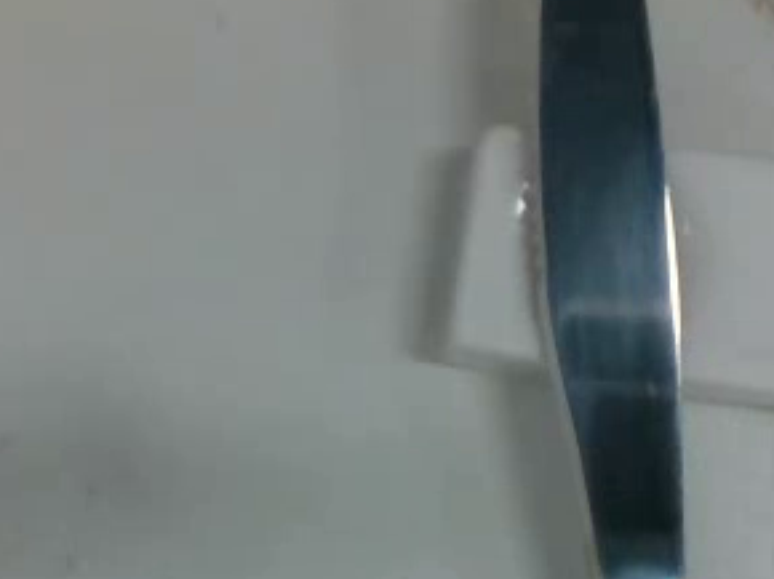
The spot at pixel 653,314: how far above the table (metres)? 0.018 m
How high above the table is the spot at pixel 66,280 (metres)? 0.000 m
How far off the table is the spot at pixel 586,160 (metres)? 0.019 m
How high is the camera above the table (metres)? 0.230 m
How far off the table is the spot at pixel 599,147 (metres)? 0.019 m
